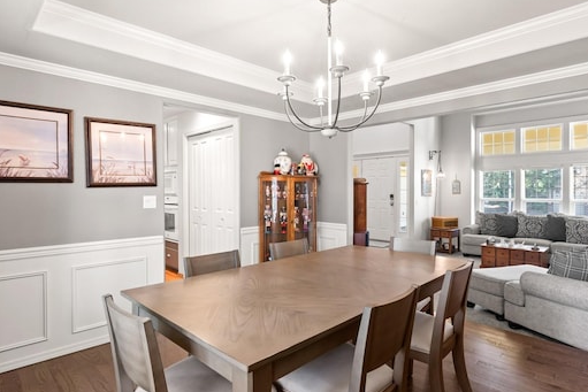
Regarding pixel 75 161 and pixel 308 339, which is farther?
pixel 75 161

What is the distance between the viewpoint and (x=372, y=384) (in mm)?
1487

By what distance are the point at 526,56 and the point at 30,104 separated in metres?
3.76

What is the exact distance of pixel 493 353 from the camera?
2.80 metres

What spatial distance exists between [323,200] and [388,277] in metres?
2.78

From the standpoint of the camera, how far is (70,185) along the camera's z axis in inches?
112

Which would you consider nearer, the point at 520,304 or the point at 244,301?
the point at 244,301

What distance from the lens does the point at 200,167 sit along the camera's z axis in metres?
5.05

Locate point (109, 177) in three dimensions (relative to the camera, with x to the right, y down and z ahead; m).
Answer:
(-1.61, -0.16, 3.06)

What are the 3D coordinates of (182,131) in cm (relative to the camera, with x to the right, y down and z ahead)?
(-174, -100, 546)

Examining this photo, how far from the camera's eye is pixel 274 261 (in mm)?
2535

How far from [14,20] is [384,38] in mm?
2430

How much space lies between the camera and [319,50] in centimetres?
294

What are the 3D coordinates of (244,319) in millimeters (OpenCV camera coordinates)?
(-202, 502, 1412)

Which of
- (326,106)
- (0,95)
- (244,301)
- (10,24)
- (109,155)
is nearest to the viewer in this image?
(244,301)

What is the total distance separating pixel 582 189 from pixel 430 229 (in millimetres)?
2795

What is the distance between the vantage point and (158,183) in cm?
337

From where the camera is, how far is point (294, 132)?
4.73m

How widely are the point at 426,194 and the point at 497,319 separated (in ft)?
14.4

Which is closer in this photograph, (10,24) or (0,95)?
(10,24)

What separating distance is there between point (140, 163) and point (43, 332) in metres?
1.57

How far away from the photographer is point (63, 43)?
2349mm

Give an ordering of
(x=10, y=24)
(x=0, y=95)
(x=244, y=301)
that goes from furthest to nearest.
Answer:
1. (x=0, y=95)
2. (x=10, y=24)
3. (x=244, y=301)
